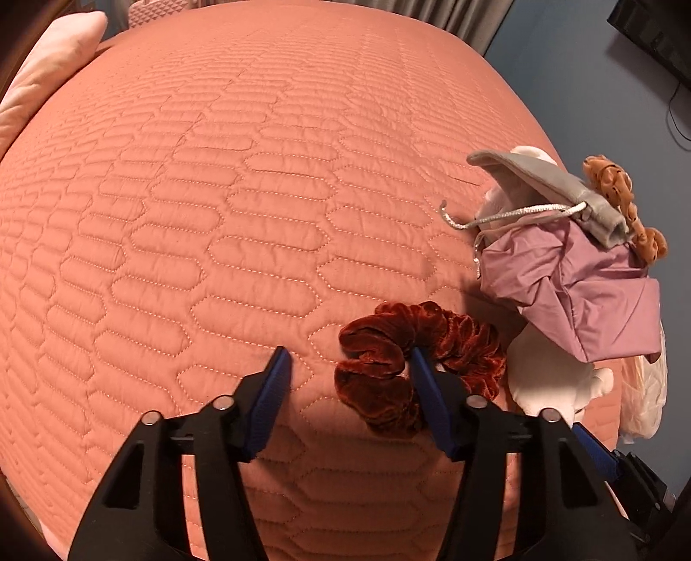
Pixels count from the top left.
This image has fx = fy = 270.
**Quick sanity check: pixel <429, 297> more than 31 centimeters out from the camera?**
no

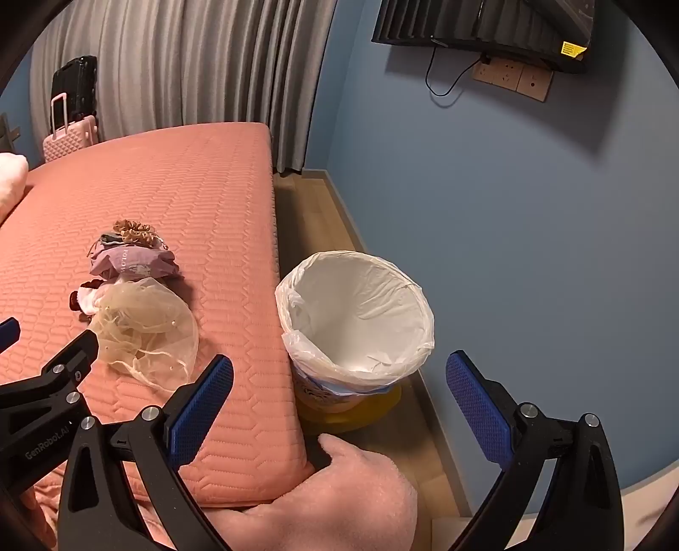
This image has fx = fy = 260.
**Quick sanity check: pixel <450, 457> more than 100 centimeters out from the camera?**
no

